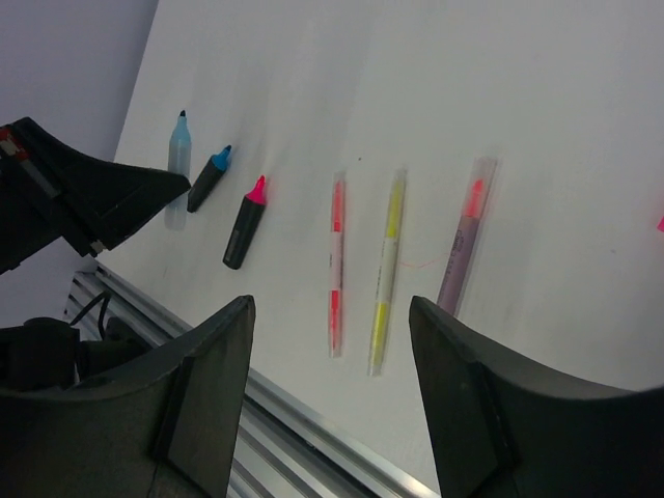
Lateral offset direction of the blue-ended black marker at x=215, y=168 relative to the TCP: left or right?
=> left
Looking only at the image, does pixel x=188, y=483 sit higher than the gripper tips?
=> no
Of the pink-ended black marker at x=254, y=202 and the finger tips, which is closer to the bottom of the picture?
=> the finger tips
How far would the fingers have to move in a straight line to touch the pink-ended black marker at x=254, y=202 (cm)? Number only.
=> 27.2
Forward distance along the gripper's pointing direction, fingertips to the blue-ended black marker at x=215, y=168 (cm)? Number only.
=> 28.8
